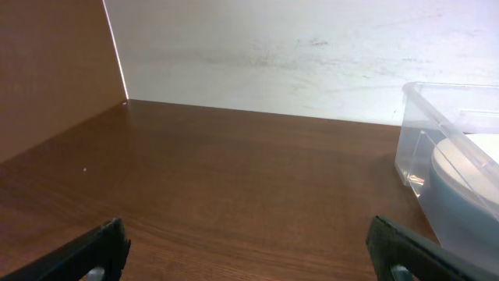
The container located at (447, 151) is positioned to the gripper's right.
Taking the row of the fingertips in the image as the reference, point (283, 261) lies below it.
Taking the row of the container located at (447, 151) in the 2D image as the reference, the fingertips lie below it.
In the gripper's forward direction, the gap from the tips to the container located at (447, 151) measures 7 inches.
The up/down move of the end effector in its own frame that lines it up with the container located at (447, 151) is 2 inches down.
